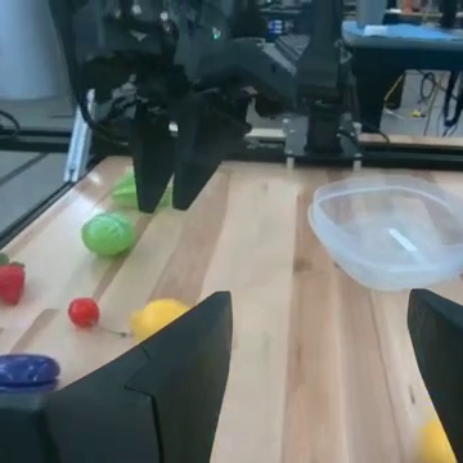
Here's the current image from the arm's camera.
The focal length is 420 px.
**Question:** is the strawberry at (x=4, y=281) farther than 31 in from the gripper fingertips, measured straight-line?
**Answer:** No

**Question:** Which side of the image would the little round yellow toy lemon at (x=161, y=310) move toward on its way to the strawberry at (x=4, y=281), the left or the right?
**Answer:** Left

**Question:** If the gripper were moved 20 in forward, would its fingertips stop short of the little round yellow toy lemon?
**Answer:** No

